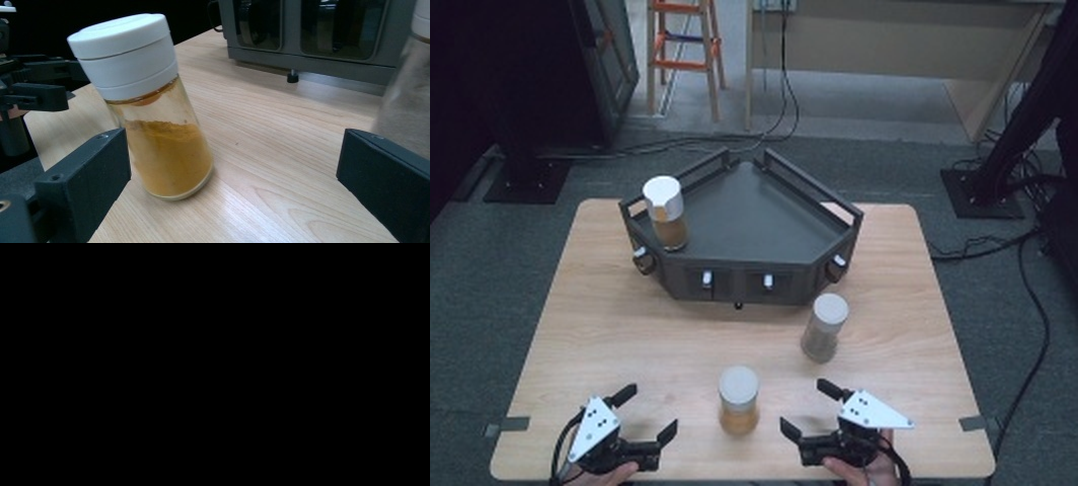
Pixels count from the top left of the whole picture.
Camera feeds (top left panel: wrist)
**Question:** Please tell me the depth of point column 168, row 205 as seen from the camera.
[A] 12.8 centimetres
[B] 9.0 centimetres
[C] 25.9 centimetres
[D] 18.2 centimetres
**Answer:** [D]

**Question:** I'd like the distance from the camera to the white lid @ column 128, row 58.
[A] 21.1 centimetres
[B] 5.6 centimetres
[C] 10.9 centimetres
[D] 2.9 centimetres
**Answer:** [C]

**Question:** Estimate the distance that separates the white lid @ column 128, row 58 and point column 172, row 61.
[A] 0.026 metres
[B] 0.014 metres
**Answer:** [A]

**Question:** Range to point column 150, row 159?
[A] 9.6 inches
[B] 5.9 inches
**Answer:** [B]

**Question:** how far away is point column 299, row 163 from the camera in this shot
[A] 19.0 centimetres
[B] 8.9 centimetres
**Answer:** [A]

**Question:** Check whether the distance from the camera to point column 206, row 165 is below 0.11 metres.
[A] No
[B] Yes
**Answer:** [A]

